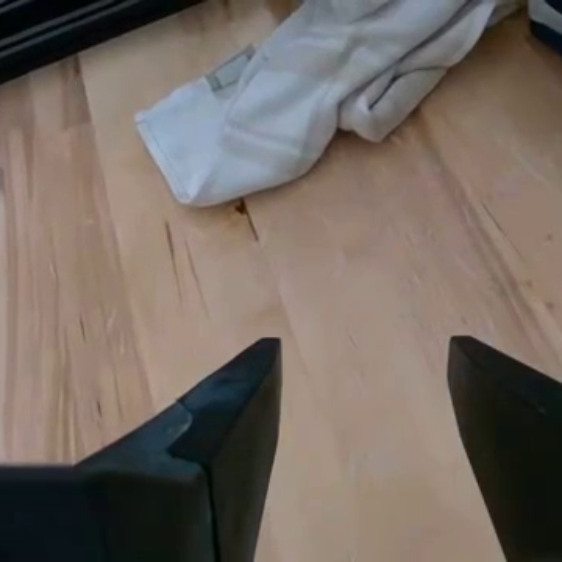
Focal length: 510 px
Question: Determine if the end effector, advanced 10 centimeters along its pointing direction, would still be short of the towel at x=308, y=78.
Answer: Yes.

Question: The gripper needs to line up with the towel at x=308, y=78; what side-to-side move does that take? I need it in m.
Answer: 0.02 meters left.

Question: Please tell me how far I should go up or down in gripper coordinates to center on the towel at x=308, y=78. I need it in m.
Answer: 0.06 meters up.

